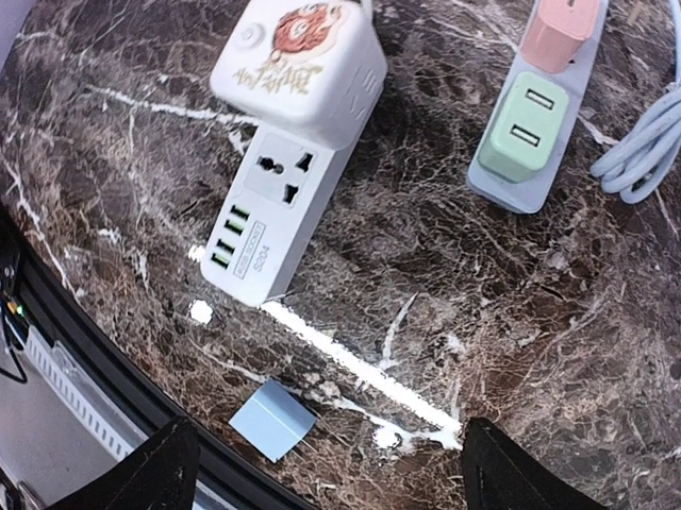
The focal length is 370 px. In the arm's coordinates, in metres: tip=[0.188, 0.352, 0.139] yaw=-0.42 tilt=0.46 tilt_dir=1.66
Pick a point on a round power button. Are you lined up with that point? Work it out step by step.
Round power button: pixel (251, 34)
Going straight down, the gripper lands at: (382, 330)
Gap right in the picture: about -0.041 m
Gap up in the picture: about 0.141 m
Picture right, in the arm's axes = (cos(yaw), sin(yaw)) = (cos(-0.42), sin(-0.42)) = (0.913, -0.408)
Picture up, in the arm's axes = (-sin(yaw), cos(yaw)) = (0.408, 0.913)
Move = gap right * picture right + gap up * picture up = -0.041 * (0.913, -0.408) + 0.141 * (0.408, 0.913) = (0.020, 0.145) m
Target = tip + move = (0.188, 0.352) + (0.020, 0.145) = (0.208, 0.497) m
Distance to move = sqrt(0.020^2 + 0.145^2) = 0.146 m
Lined up (within 0.02 m)? 0.146 >= 0.02, so no
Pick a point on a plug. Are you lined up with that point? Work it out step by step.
Plug: pixel (564, 23)
Going straight down, the gripper lands at: (382, 330)
Gap right in the picture: about 0.096 m
Gap up in the picture: about 0.153 m
Picture right, in the arm's axes = (cos(yaw), sin(yaw)) = (cos(-0.42), sin(-0.42)) = (0.913, -0.408)
Picture up, in the arm's axes = (-sin(yaw), cos(yaw)) = (0.408, 0.913)
Move = gap right * picture right + gap up * picture up = 0.096 * (0.913, -0.408) + 0.153 * (0.408, 0.913) = (0.150, 0.101) m
Target = tip + move = (0.188, 0.352) + (0.150, 0.101) = (0.338, 0.453) m
Distance to move = sqrt(0.150^2 + 0.101^2) = 0.181 m
Lined up (within 0.02 m)? 0.181 >= 0.02, so no
